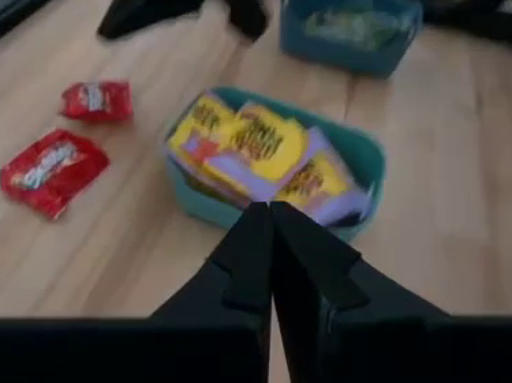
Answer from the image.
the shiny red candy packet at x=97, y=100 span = 6.1cm
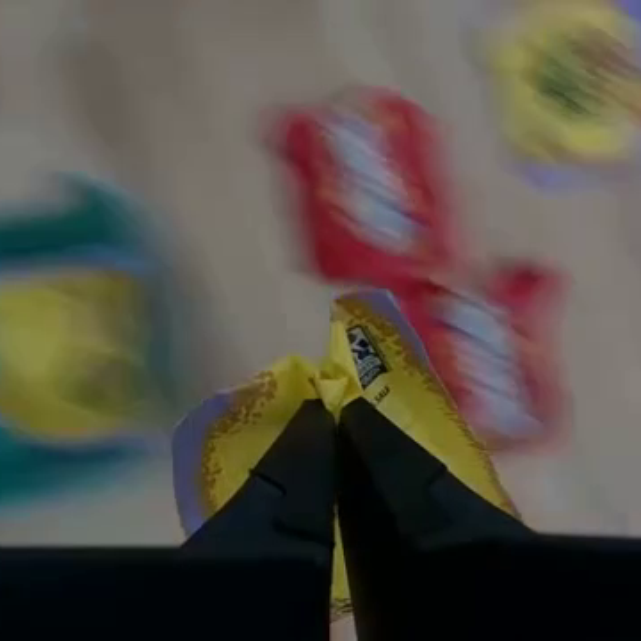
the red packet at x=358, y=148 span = 8.8cm
